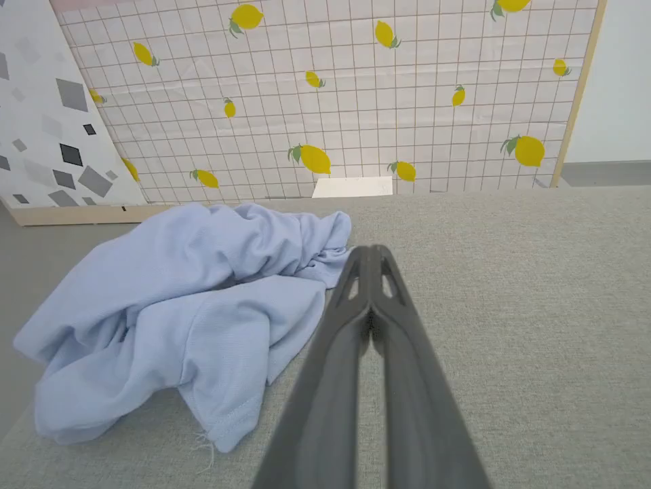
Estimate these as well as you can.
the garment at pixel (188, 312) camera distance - 0.229 meters
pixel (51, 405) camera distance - 0.199 meters
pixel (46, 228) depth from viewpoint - 1.173 meters
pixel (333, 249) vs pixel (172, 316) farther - pixel (333, 249)
